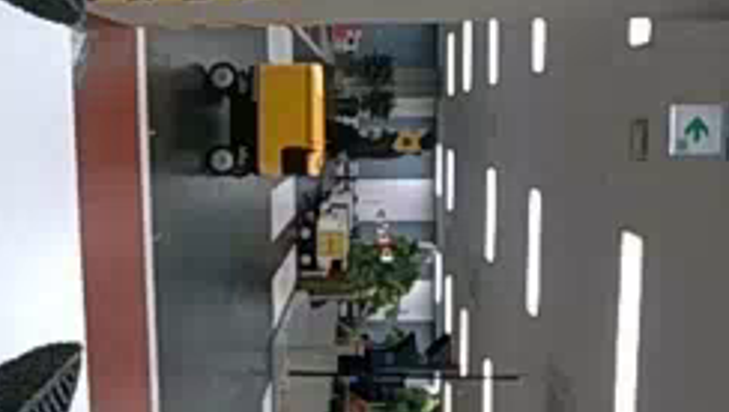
Q: Tell me how far into the scene the green sign at 700,129 sits, measured from the camera.
[A] 1.43 m
[B] 2.95 m
A: [B] 2.95 m
Q: i need the depth for the point at 712,135
[A] 2.95 m
[B] 4.18 m
A: [A] 2.95 m
Q: distance camera the point at 231,82
[A] 11.96 m
[B] 4.09 m
[C] 6.99 m
[D] 2.39 m
A: [B] 4.09 m
Q: Can you tell how far the point at 252,207 is from the camera?
[A] 8.27 m
[B] 5.82 m
A: [B] 5.82 m
Q: Looking at this photo, what's the depth of the point at 138,150?
[A] 6.34 m
[B] 2.95 m
[C] 1.37 m
A: [B] 2.95 m
Q: Depth of the point at 590,276 from the viewer?
[A] 3.12 m
[B] 4.96 m
[C] 7.89 m
A: [B] 4.96 m
Q: is the point at 132,210 behind the point at 285,377 depth-wise
[A] No
[B] Yes
A: [A] No
